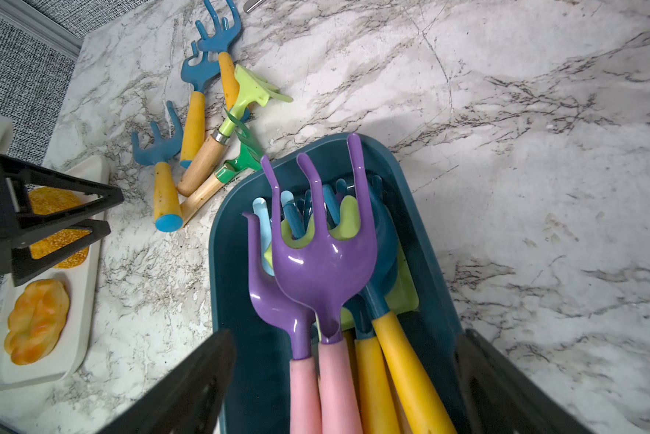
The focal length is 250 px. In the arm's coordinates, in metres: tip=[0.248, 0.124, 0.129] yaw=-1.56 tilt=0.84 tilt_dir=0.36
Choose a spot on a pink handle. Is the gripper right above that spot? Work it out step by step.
Pink handle: pixel (339, 407)
Going straight down, the gripper lands at: (387, 323)
Offset right in the picture ~ -0.023 m
Offset up in the picture ~ -0.039 m
Picture right, in the arm's axes = (cos(yaw), sin(yaw)) = (cos(-1.56), sin(-1.56)) = (0.011, -1.000)
Picture up, in the arm's axes = (-sin(yaw), cos(yaw)) = (1.000, 0.011)
Move = offset right * picture right + offset up * picture up = -0.023 * (0.011, -1.000) + (-0.039) * (1.000, 0.011) = (-0.039, 0.023) m
Target = tip + move = (0.248, 0.124) + (-0.039, 0.023) = (0.209, 0.147) m
Length of the move = sqrt((-0.039)**2 + 0.023**2) = 0.045 m
Lined up (within 0.02 m)? 0.045 >= 0.02, so no
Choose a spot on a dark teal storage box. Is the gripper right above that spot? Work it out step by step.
Dark teal storage box: pixel (256, 403)
Going straight down, the gripper lands at: (387, 323)
Offset right in the picture ~ -0.105 m
Offset up in the picture ~ -0.058 m
Picture right, in the arm's axes = (cos(yaw), sin(yaw)) = (cos(-1.56), sin(-1.56)) = (0.011, -1.000)
Picture up, in the arm's axes = (-sin(yaw), cos(yaw)) = (1.000, 0.011)
Move = offset right * picture right + offset up * picture up = -0.105 * (0.011, -1.000) + (-0.058) * (1.000, 0.011) = (-0.059, 0.104) m
Target = tip + move = (0.248, 0.124) + (-0.059, 0.104) = (0.189, 0.228) m
Length of the move = sqrt((-0.059)**2 + 0.104**2) = 0.120 m
Lined up (within 0.02 m)? 0.120 >= 0.02, so no
